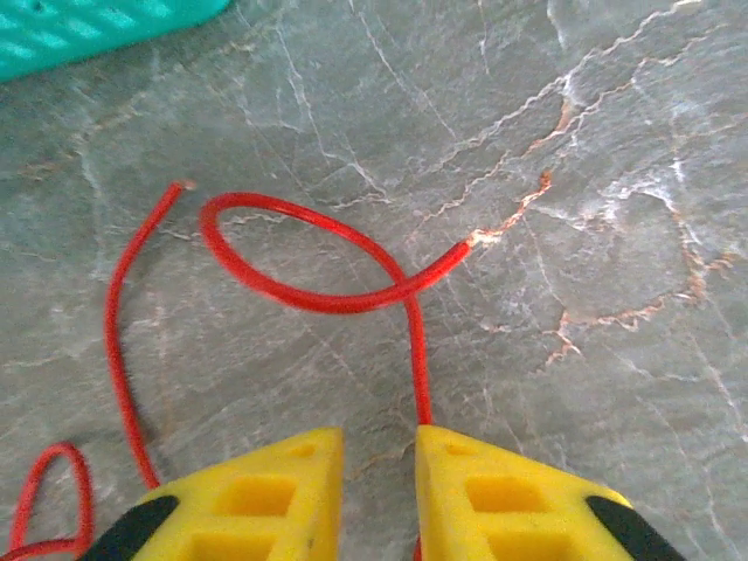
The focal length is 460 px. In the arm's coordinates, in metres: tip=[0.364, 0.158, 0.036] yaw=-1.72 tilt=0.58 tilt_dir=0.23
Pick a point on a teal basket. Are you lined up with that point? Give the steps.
Teal basket: at (44, 34)
Going straight down, the gripper lands at: (399, 424)
Gap right in the picture ≈ -0.087 m
Gap up in the picture ≈ 0.099 m
Picture right, in the arm's axes = (cos(yaw), sin(yaw)) = (cos(-1.72), sin(-1.72)) = (-0.149, -0.989)
Picture up, in the arm's axes = (-sin(yaw), cos(yaw)) = (0.989, -0.149)
Move = gap right × picture right + gap up × picture up = -0.087 × (-0.149, -0.989) + 0.099 × (0.989, -0.149) = (0.111, 0.071) m
Target = tip + move = (0.364, 0.158) + (0.111, 0.071) = (0.475, 0.229) m
Length of the move = √(0.111² + 0.071²) = 0.132 m
Lined up (within 0.02 m)? 0.132 ≥ 0.02, so no
